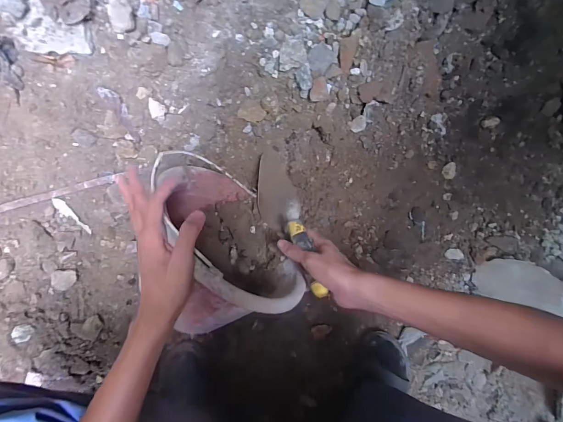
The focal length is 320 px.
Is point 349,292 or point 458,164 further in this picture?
point 458,164

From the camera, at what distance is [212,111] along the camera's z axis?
0.60 m

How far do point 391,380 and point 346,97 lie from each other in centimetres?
52.8

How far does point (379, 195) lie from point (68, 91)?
0.58 m

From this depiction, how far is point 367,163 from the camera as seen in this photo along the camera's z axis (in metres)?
0.66

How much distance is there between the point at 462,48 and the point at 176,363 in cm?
84.6

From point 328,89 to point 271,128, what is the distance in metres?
0.12

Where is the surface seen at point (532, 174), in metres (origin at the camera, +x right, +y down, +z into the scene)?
(0.546, -0.080, 0.703)

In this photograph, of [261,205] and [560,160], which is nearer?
[261,205]

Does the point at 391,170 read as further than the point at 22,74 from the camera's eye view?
Yes

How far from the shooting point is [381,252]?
0.65 m

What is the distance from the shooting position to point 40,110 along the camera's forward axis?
0.51m

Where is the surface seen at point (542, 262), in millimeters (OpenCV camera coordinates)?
(525, 103, 650)

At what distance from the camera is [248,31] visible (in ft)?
1.85

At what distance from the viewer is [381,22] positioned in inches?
22.56

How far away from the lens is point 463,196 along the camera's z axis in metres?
0.69

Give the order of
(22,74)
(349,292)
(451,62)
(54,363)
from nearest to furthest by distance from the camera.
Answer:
(349,292), (22,74), (54,363), (451,62)

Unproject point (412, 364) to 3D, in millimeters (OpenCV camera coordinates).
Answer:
(259, 302, 637)

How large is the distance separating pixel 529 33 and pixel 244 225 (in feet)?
2.49

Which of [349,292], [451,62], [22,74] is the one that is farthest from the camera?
[451,62]

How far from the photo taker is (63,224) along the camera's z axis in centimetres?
57.2

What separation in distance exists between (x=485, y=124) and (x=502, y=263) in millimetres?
311

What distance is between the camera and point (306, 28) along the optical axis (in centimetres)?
58.4
